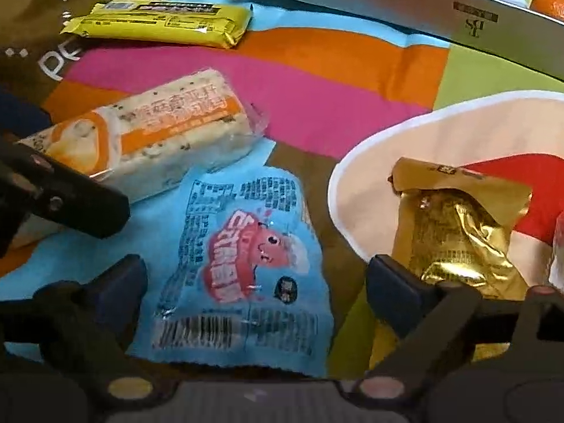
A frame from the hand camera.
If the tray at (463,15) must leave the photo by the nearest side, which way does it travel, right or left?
right
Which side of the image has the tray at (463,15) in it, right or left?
right
